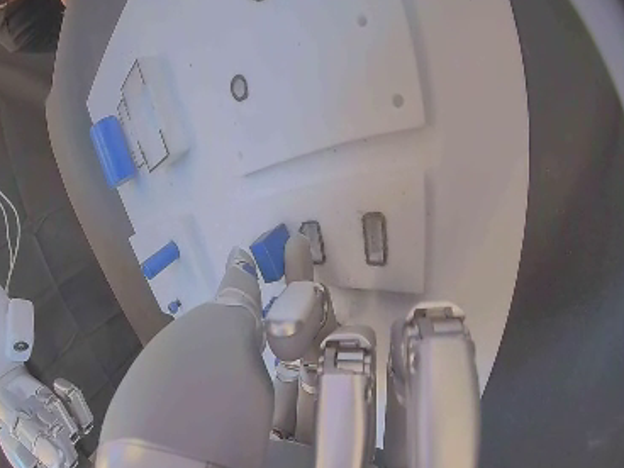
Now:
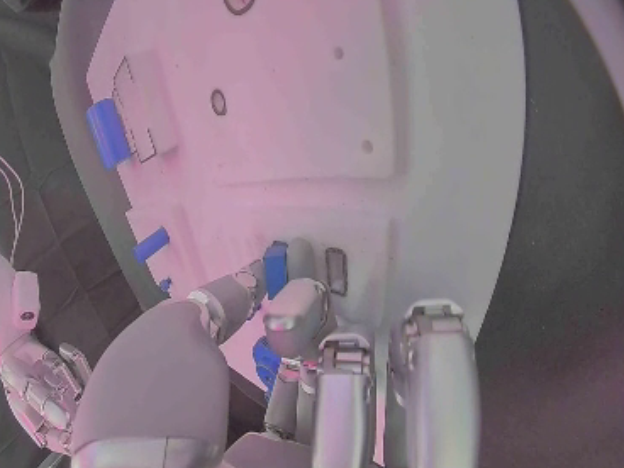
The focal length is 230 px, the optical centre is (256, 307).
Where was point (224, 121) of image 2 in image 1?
[246, 105]
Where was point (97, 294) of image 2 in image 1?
[97, 339]
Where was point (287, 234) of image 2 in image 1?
[315, 213]
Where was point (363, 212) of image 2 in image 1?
[396, 171]
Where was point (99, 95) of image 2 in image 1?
[101, 115]
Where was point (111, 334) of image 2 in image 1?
[112, 380]
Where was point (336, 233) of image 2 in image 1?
[372, 196]
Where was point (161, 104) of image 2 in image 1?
[173, 106]
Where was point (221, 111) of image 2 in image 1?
[242, 96]
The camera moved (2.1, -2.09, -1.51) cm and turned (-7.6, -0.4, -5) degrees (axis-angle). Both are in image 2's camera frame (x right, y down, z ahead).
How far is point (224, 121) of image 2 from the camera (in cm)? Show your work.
Match in image 1: (246, 105)
Lens distortion: too large to triangulate
Estimated depth ≈ 11.4 cm
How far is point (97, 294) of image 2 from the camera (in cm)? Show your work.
Match in image 1: (97, 339)
Lens distortion: too large to triangulate
Estimated depth ≈ 102.0 cm
